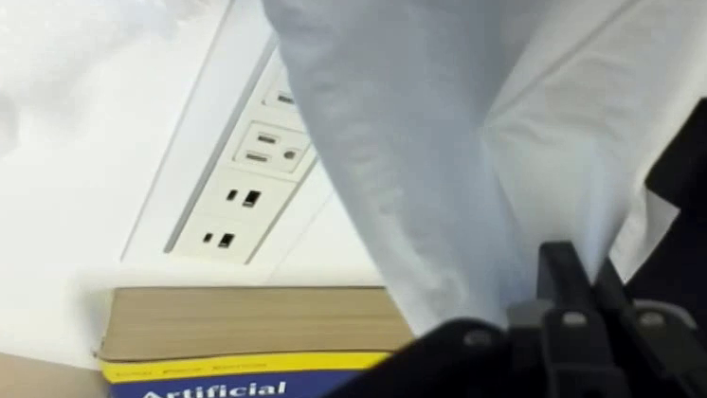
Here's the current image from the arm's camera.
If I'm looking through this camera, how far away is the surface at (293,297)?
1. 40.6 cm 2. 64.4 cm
1
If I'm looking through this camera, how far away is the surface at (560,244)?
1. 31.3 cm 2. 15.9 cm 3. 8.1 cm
2
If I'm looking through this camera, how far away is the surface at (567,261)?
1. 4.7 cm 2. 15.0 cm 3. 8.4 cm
2
